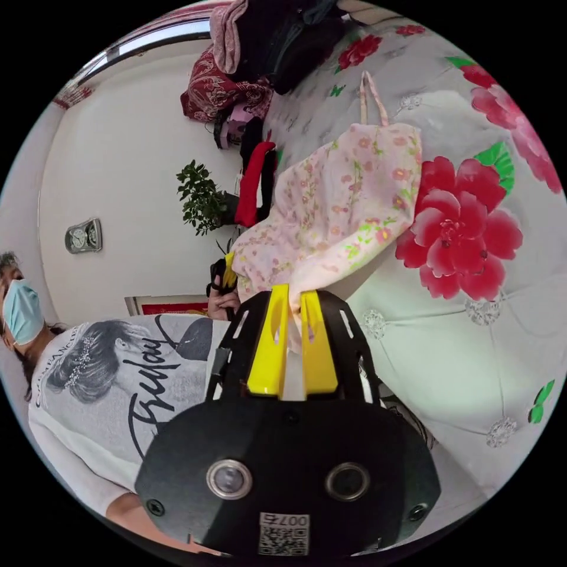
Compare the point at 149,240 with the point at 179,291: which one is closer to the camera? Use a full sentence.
When the point at 149,240 and the point at 179,291 are compared by distance to the camera, the closer is the point at 149,240.

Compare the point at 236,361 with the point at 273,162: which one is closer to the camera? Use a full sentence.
When the point at 236,361 and the point at 273,162 are compared by distance to the camera, the closer is the point at 236,361.

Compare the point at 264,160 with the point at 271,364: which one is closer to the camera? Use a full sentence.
When the point at 264,160 and the point at 271,364 are compared by distance to the camera, the closer is the point at 271,364.

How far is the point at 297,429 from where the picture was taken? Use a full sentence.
The estimated depth of the point at 297,429 from the camera is 4.0 centimetres.

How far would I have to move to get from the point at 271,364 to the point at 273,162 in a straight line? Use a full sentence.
The point at 273,162 lies at a distance from the point at 271,364 of about 63.2 centimetres.

